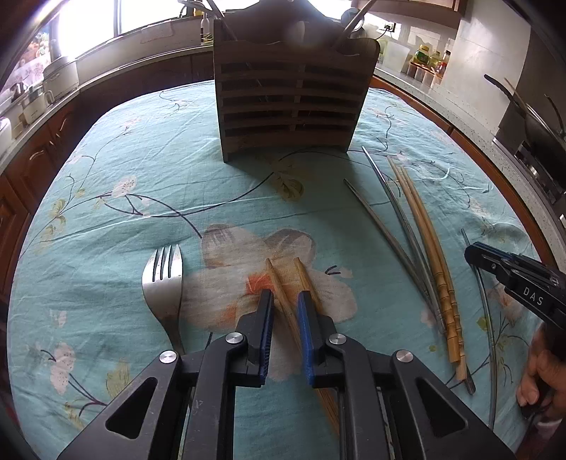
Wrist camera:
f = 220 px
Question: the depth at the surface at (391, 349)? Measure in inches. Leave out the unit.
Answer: 4.5

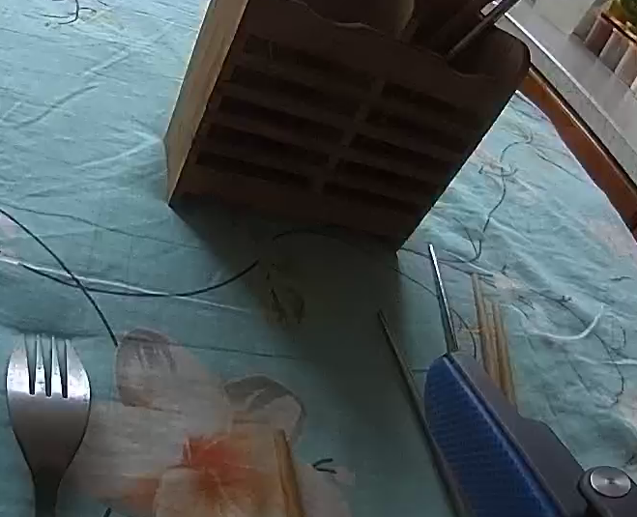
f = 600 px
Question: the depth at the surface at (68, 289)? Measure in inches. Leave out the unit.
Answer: 8.7

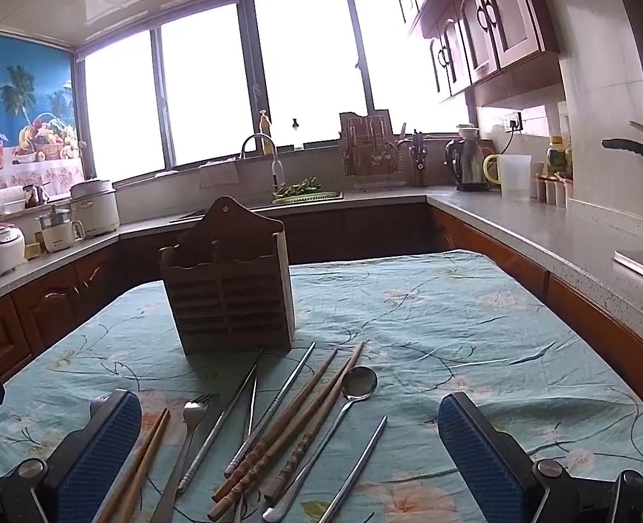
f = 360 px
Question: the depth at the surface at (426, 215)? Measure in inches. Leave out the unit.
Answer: 55.5

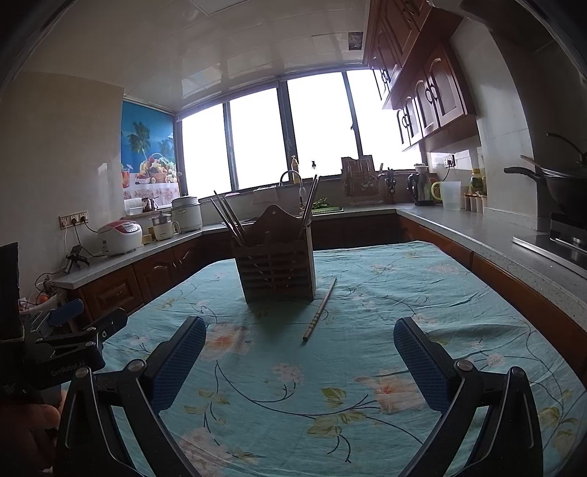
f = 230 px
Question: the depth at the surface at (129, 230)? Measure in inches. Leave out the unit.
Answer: 44.6

